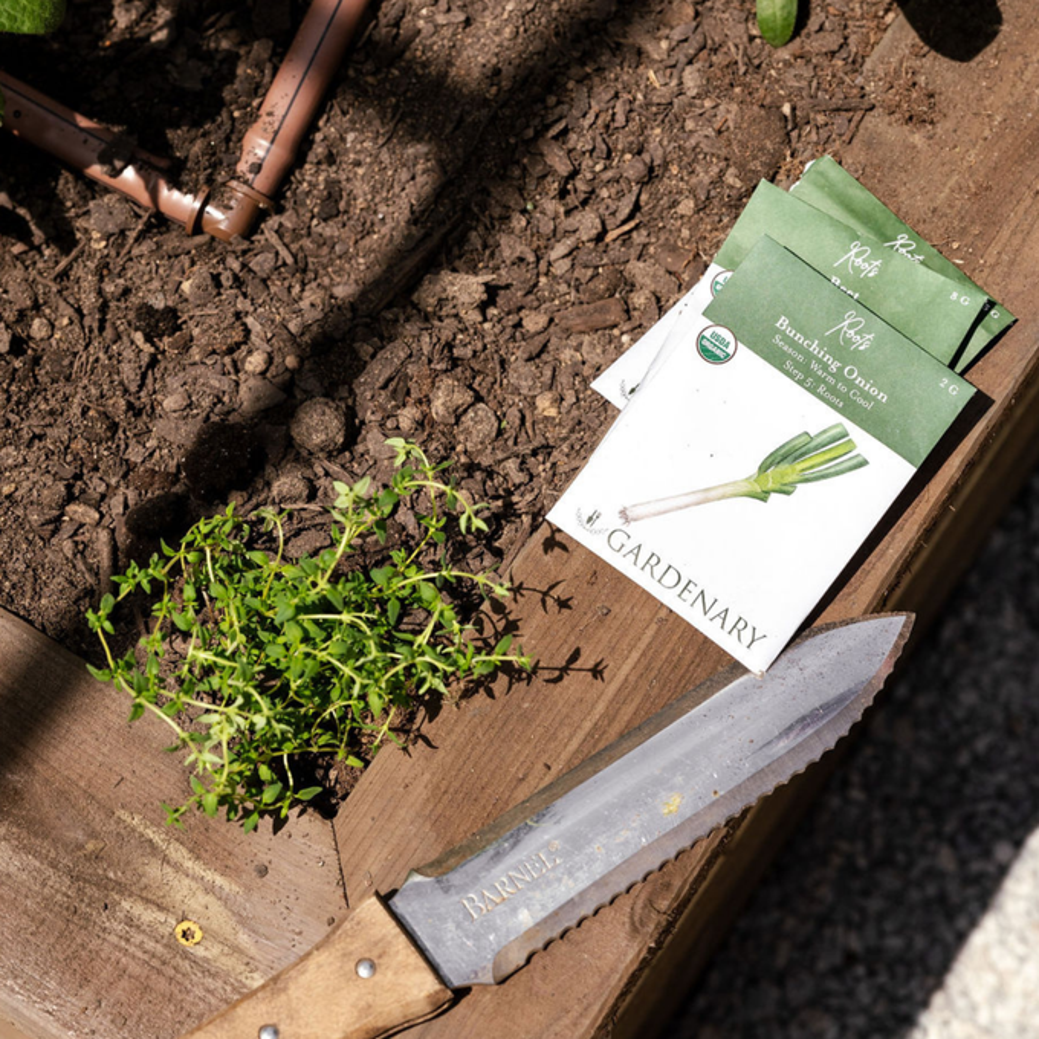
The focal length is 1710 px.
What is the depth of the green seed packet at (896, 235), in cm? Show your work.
Opposite edges: (806, 165), (987, 347)
True span ≈ 8.4 cm
Span in pixels = √((987 - 806)² + (347 - 165)²) = 257 px
Distance = focal length × true span / span in pixels = 1710 × 8.4 / 257 = 55.9 cm
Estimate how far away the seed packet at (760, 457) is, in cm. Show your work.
Opposite edges: (870, 309), (657, 599)
True span ≈ 11.6 cm
Span in pixels = √((870 - 657)² + (599 - 309)²) = 360 px
Distance = focal length × true span / span in pixels = 1710 × 11.6 / 360 = 55.1 cm
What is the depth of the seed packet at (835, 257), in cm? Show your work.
Opposite edges: (594, 381), (968, 331)
True span ≈ 12.2 cm
Span in pixels = √((968 - 594)² + (381 - 331)²) = 377 px
Distance = focal length × true span / span in pixels = 1710 × 12.2 / 377 = 55.3 cm
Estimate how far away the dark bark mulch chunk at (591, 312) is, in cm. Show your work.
Opposite edges: (556, 323), (626, 306)
True span ≈ 2.4 cm
Span in pixels = √((626 - 556)² + (323 - 306)²) = 72 px
Distance = focal length × true span / span in pixels = 1710 × 2.4 / 72 = 57.0 cm
